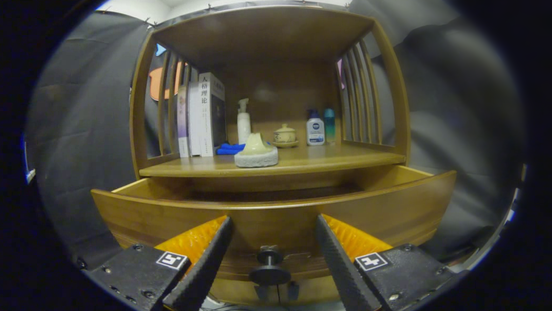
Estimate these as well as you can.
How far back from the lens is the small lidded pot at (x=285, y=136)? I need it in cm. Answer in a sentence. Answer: The camera depth at the small lidded pot at (x=285, y=136) is 51.9 centimeters.
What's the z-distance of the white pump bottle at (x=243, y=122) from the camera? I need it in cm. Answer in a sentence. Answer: The white pump bottle at (x=243, y=122) sits 54.7 centimeters from the camera.
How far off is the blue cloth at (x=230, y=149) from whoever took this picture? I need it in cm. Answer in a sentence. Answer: The z-distance from the camera to the blue cloth at (x=230, y=149) is 45.9 centimeters.
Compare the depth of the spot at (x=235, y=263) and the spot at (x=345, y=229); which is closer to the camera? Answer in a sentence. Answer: Comparing the spot at (x=235, y=263) with the spot at (x=345, y=229), the nearer to the camera is the spot at (x=345, y=229).
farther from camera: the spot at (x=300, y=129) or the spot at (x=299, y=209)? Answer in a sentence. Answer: In terms of distance to the camera, between the spot at (x=300, y=129) and the spot at (x=299, y=209) the larger belongs to the spot at (x=300, y=129).
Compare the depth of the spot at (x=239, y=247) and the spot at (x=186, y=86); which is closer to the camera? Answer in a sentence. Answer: Of the two, the spot at (x=239, y=247) and the spot at (x=186, y=86), the one nearest the camera is the spot at (x=239, y=247).
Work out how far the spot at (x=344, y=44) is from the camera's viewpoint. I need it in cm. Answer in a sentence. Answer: The spot at (x=344, y=44) lies at roughly 37.9 centimeters from the camera.
